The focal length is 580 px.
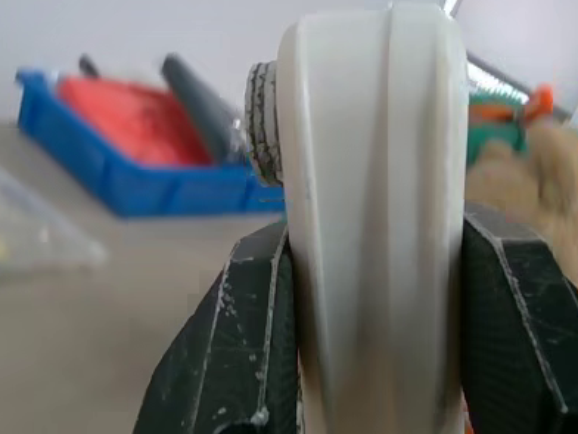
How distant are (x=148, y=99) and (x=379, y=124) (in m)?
0.675

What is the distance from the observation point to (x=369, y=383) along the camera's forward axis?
0.086 m

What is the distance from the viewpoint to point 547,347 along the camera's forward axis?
0.059 metres

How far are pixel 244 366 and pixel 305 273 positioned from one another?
0.024 meters

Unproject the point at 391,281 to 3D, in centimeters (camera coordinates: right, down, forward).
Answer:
(1.4, 0.9, 8.1)

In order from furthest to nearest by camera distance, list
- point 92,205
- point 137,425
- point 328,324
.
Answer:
point 92,205 → point 328,324 → point 137,425

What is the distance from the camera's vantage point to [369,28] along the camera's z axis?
0.082 metres

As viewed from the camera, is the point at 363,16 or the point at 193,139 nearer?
the point at 363,16

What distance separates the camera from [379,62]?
80mm

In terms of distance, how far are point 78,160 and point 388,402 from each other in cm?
58.8

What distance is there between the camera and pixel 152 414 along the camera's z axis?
6.1 cm

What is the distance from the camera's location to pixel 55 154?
0.654 meters

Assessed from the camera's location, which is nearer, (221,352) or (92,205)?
(221,352)

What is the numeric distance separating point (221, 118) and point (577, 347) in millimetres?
645

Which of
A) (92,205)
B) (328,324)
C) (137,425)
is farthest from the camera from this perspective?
(92,205)

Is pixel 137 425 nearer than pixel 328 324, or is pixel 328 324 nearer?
pixel 137 425

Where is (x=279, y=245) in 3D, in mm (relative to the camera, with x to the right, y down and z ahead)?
(-1, 4, 84)

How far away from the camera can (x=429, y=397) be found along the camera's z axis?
0.085 metres

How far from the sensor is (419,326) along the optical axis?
8.2 cm

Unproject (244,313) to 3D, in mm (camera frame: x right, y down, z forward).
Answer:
(-5, 11, 69)

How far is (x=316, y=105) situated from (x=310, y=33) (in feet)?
0.036

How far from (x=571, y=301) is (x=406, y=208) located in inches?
0.96

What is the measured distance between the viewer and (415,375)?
8.4 centimetres
